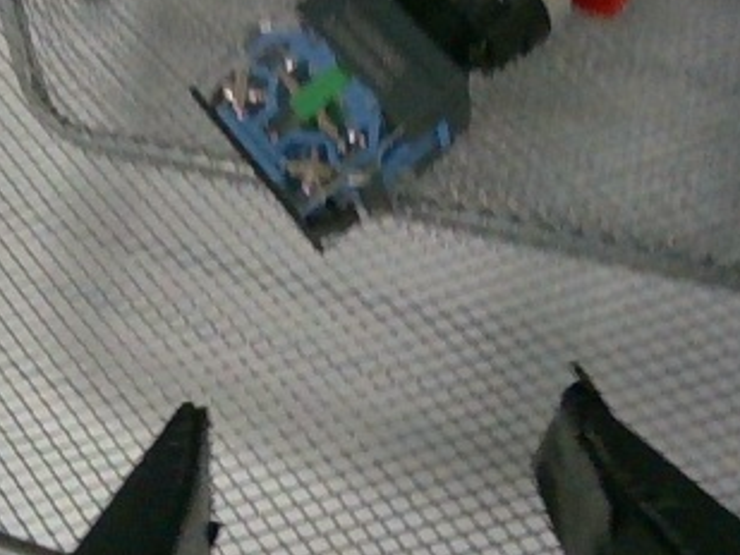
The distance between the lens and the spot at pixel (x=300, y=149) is 18.2 cm.
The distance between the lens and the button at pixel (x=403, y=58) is 18.3 cm.
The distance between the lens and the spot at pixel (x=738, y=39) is 26.6 cm.
